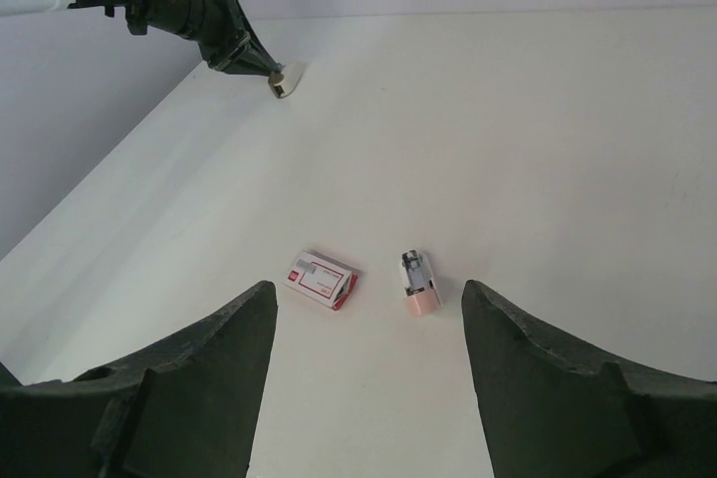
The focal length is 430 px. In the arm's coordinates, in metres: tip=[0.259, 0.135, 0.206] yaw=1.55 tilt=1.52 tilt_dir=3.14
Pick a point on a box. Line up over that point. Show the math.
Box: pixel (319, 278)
Spot straight below the gripper: (467, 421)
Gap right in the picture ≈ -0.119 m
Gap up in the picture ≈ 0.135 m
Picture right, in the arm's axes = (cos(yaw), sin(yaw)) = (cos(1.55), sin(1.55)) = (0.021, 1.000)
Picture up, in the arm's axes = (-sin(yaw), cos(yaw)) = (-1.000, 0.021)
Move = gap right × picture right + gap up × picture up = -0.119 × (0.021, 1.000) + 0.135 × (-1.000, 0.021) = (-0.137, -0.116) m
New position = tip + move = (0.259, 0.135) + (-0.137, -0.116) = (0.122, 0.019) m
Distance to move = √((-0.137)² + (-0.116)²) = 0.180 m
Lined up before the move (within 0.02 m)? 0.180 ≥ 0.02, so no
